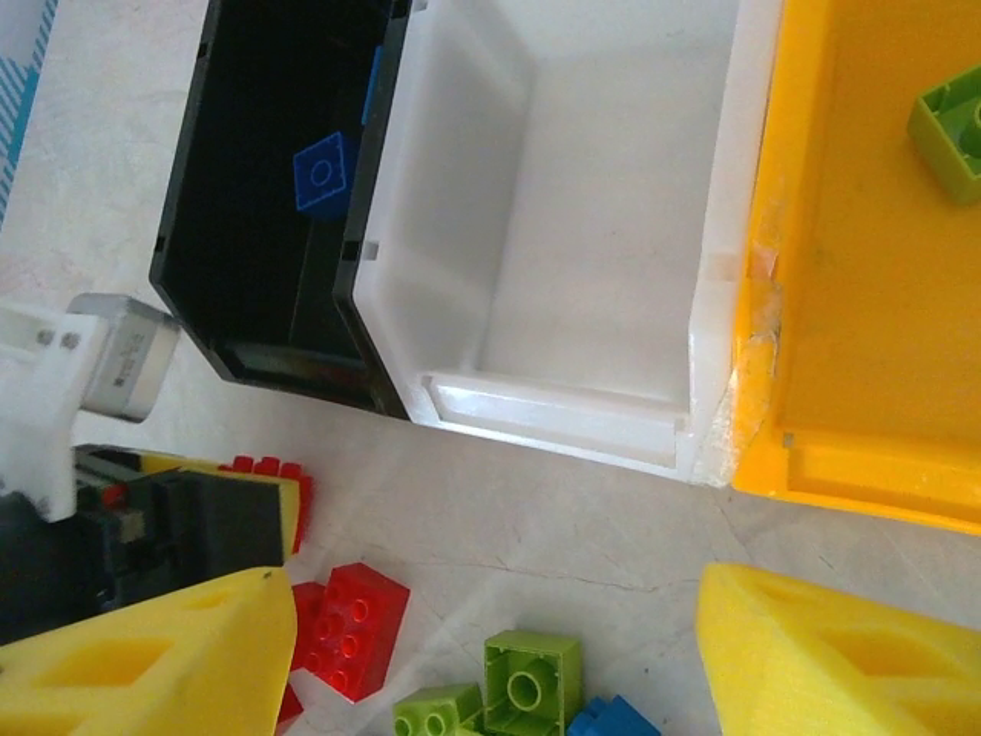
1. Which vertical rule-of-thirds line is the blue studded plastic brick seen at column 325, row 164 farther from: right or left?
Right
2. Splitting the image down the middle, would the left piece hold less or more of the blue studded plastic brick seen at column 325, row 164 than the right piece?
More
